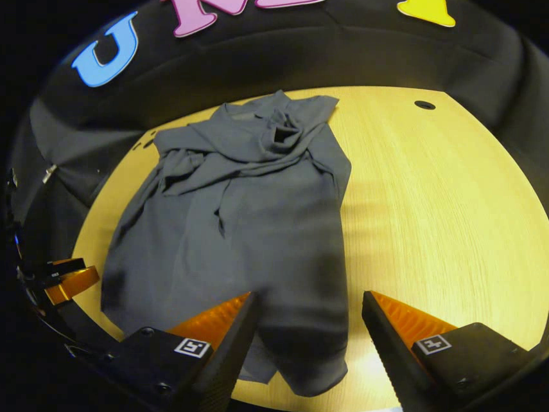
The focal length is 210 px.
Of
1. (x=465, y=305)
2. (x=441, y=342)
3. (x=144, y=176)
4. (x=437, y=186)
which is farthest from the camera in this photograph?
(x=144, y=176)

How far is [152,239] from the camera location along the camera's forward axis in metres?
0.280

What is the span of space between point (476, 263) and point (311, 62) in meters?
0.564

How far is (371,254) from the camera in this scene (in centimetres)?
19.1

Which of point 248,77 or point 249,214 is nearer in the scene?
point 249,214

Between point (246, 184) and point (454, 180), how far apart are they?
0.305 meters

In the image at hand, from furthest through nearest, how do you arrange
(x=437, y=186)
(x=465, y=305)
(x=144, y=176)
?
1. (x=144, y=176)
2. (x=437, y=186)
3. (x=465, y=305)

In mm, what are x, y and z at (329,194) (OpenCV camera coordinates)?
(66, -16, 239)

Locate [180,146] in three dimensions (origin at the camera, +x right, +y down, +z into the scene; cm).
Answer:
(-18.5, -12.7, 35.2)

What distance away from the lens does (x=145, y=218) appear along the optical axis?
30.9cm

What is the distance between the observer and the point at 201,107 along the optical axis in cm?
58.8

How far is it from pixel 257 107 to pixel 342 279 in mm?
484

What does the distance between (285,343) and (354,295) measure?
0.086m

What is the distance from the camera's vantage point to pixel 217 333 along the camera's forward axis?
0.285 ft

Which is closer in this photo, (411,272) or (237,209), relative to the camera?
(411,272)

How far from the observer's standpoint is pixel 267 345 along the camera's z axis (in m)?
0.154

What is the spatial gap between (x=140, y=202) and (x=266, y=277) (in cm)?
29.0

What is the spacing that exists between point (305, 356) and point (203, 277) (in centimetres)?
14.8

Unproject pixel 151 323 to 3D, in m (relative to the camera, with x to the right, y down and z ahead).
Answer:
(-0.174, 0.173, 0.194)

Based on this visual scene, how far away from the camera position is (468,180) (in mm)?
195

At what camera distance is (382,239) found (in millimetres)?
197

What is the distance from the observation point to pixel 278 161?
0.919 feet

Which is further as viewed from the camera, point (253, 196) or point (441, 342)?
point (253, 196)
